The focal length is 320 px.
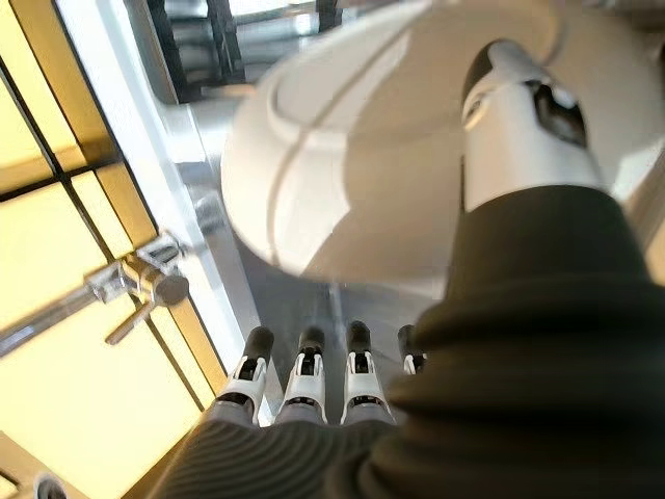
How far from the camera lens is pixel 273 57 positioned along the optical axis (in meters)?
0.305

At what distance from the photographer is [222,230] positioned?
380mm

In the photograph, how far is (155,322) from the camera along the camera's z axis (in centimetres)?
50.3

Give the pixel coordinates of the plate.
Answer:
[354,155]

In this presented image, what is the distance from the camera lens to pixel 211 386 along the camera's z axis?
2.049 ft
